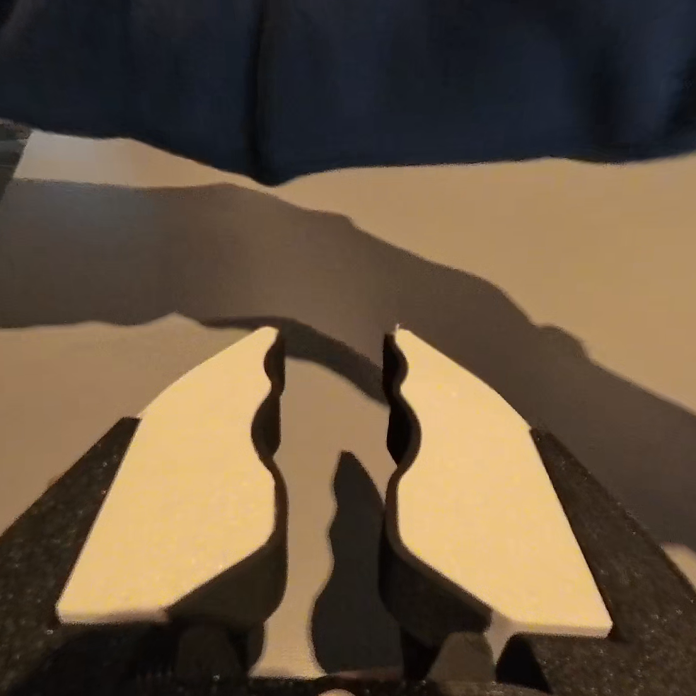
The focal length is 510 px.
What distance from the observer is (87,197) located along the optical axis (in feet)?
1.111

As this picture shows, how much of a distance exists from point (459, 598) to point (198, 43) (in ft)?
0.474

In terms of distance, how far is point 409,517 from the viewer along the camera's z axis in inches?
3.00

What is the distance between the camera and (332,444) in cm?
21.8

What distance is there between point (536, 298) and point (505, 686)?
0.257 meters

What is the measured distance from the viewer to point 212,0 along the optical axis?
130 millimetres

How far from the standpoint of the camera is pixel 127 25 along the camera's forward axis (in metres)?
0.140

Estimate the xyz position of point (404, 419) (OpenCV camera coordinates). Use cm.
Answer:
(1.1, 1.5, 9.9)

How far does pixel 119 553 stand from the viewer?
6.8 centimetres

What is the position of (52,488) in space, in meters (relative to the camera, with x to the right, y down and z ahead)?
(-0.046, 0.022, 0.077)

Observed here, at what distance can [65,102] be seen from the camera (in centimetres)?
16.5

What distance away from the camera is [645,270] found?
30.6cm

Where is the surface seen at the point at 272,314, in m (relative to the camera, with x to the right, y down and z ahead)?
(-0.041, -0.016, 0.271)

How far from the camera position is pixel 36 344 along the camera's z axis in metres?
0.250
